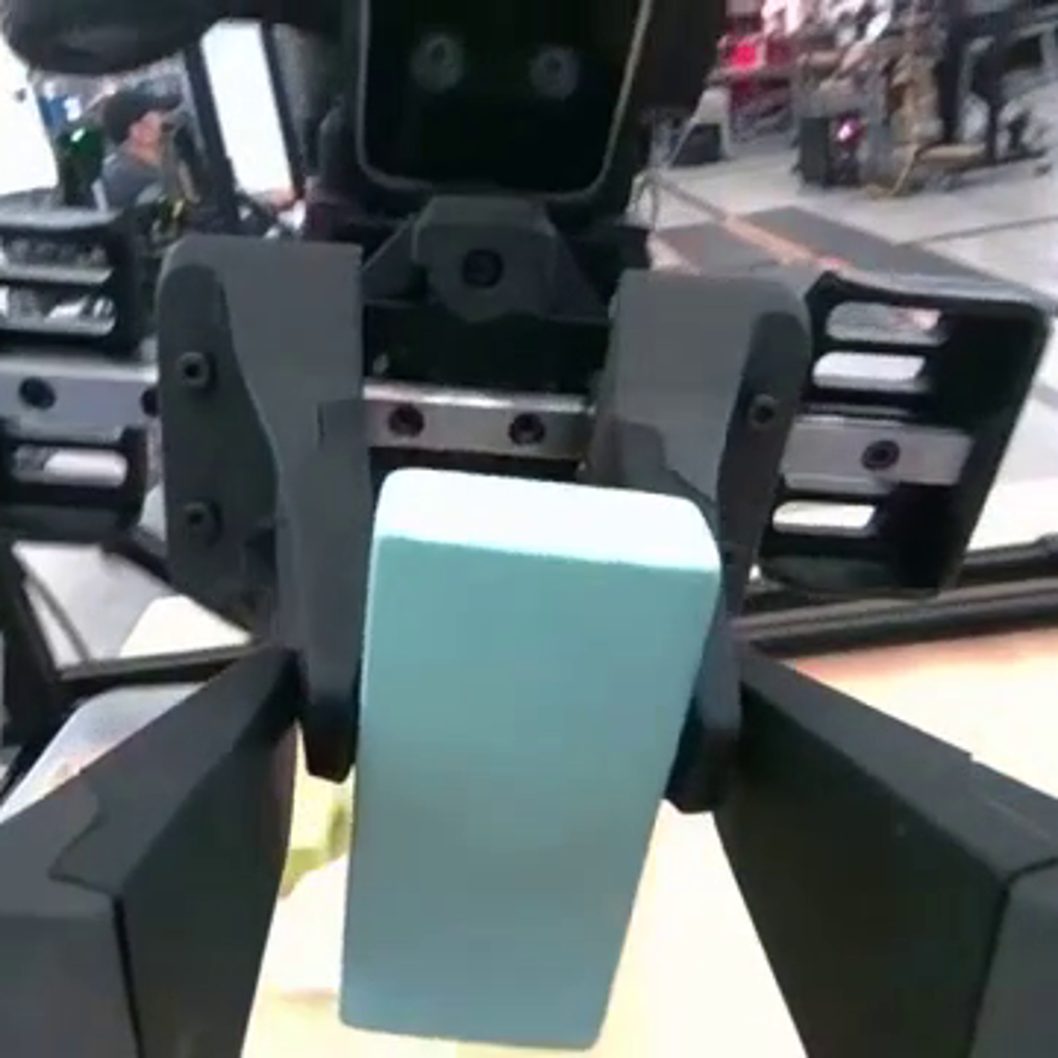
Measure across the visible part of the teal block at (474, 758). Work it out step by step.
Actual size ~ 2.8 cm
Edge pixels: (361, 747), (665, 777)
Size in the image = sqrt((665 - 361)**2 + (777 - 747)**2) = 305 px
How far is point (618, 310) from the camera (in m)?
0.140
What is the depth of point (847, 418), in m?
0.165
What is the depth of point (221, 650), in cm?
66.7
